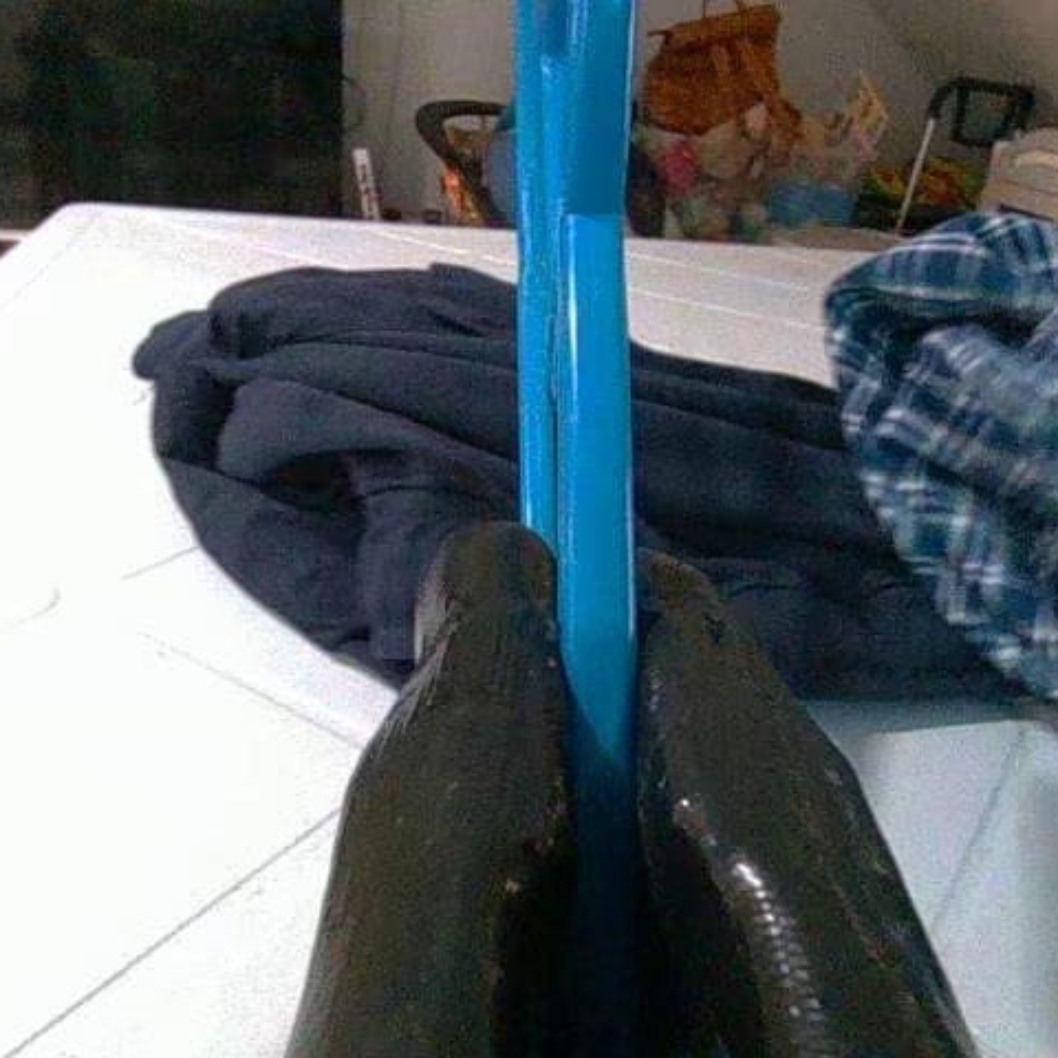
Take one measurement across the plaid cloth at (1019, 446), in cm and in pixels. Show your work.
Real size ≈ 12.4 cm
Edges: (1019, 217), (1019, 682)
Apparent size = 682 - 217 = 465 px
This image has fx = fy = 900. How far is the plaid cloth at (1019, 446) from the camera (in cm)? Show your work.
Depth = focal length * real size / apparent size = 900 * 12.4 / 465 = 24.0 cm
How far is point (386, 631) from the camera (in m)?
0.222
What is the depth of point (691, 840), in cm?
6.0
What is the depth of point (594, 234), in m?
0.089
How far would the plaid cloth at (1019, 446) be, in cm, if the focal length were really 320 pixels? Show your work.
Depth = focal length * real size / apparent size = 320 * 12.4 / 465 = 8.5 cm
